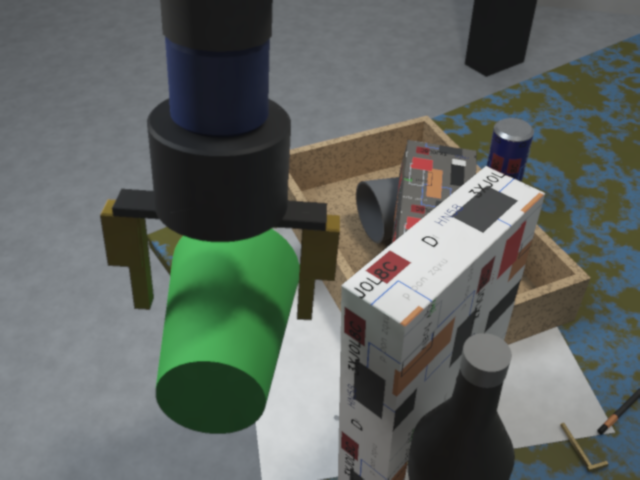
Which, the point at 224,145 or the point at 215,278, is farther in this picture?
the point at 215,278

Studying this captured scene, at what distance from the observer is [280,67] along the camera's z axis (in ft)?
9.930

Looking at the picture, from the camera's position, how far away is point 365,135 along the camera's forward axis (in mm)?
998

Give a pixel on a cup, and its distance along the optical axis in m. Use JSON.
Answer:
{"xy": [224, 330], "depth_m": 0.369}

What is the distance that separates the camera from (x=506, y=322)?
635mm

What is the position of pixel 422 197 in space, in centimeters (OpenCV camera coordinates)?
(12.4, -5.1, 81.3)

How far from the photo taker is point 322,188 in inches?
40.23

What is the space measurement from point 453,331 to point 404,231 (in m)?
0.275

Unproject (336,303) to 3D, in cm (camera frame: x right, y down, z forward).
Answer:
(2.1, 8.0, 85.0)

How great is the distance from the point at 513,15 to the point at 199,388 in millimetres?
2788

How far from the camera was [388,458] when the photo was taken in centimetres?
55.0

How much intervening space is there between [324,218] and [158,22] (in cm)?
330.9

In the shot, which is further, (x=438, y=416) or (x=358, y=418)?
(x=358, y=418)

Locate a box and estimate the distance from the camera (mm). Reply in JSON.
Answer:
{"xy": [426, 317], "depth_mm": 459}

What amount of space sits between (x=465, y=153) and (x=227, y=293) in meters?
0.547

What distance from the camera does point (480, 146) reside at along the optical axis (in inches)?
43.57

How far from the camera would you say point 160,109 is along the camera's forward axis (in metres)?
0.333

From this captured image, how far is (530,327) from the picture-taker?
79.7 cm

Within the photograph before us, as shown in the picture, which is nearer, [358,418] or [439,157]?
[358,418]
